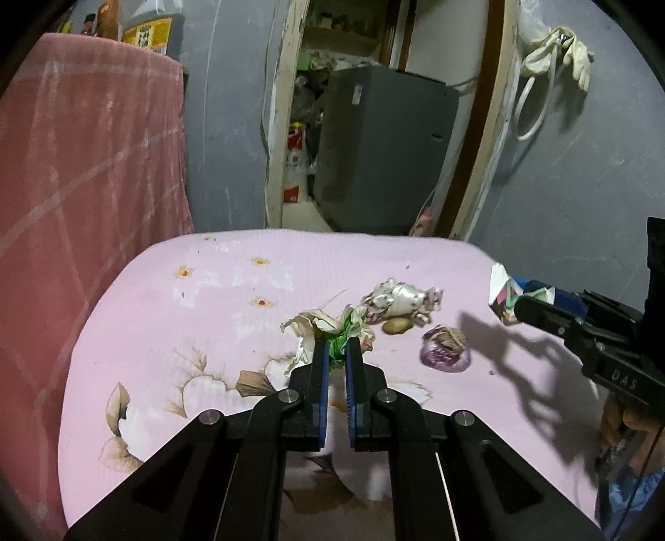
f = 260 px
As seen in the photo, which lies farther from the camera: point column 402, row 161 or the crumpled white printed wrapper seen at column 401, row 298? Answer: point column 402, row 161
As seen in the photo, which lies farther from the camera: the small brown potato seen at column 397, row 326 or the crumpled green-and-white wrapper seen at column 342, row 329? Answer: small brown potato
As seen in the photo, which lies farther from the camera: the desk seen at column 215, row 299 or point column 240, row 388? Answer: desk seen at column 215, row 299
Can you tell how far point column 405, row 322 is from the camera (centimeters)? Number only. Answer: 18.9
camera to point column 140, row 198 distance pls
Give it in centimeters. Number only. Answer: 26.2
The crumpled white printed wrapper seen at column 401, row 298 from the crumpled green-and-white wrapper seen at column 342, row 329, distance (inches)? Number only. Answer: 3.3
